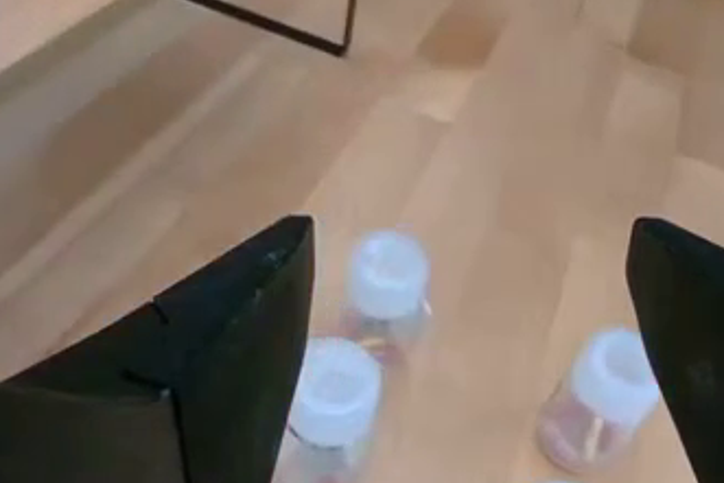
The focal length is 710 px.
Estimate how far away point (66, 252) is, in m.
0.328
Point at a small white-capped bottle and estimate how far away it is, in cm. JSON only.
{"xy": [598, 407], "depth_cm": 26.2}
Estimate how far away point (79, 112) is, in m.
0.403
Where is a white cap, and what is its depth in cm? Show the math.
Pixel: (340, 374)
Edge pixels: (326, 444), (349, 341)
Size in pixels = √((349 - 326)² + (444 - 341)²) = 106 px
Physical size ≈ 3.4 cm
Depth = focal length · physical size / size in pixels = 710 · 3.4 / 106 = 22.8 cm
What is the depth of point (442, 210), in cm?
40.1
